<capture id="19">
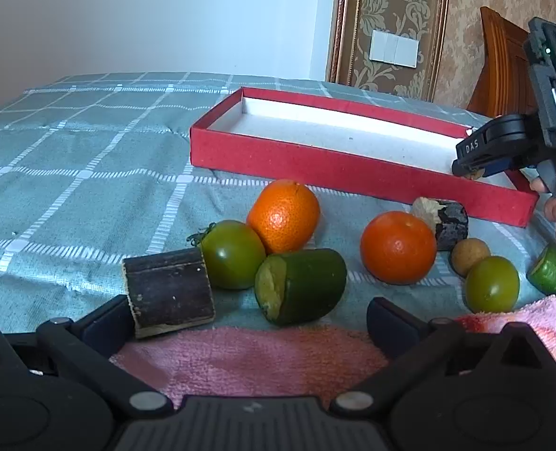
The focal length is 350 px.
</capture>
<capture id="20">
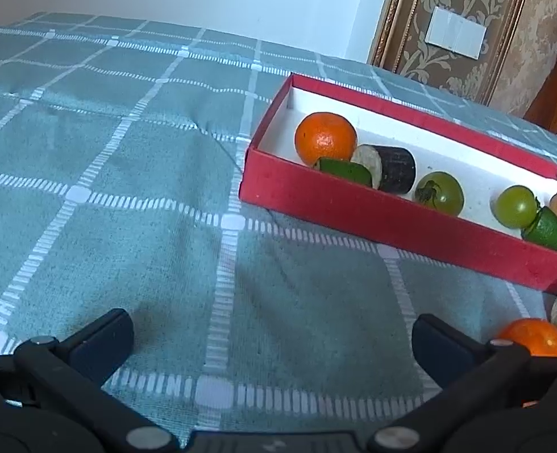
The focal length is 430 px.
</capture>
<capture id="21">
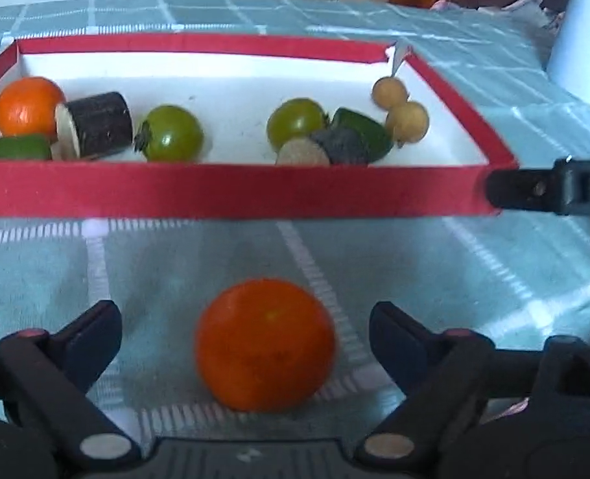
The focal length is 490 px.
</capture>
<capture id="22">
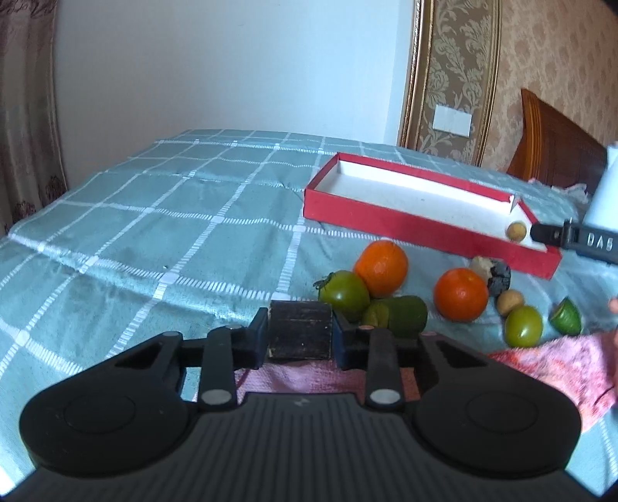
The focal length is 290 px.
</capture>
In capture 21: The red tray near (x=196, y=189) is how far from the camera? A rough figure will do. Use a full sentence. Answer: Relative to the camera, the red tray near (x=196, y=189) sits at a depth of 20 cm.
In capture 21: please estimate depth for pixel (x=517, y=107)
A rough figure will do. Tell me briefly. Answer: The camera's distance to pixel (x=517, y=107) comes out to 41 cm.
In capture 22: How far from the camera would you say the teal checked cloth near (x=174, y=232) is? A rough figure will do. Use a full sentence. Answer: The distance from the camera to the teal checked cloth near (x=174, y=232) is 26 cm.
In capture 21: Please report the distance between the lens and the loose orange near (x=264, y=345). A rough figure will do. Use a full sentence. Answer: The loose orange near (x=264, y=345) lies at roughly 13 cm from the camera.
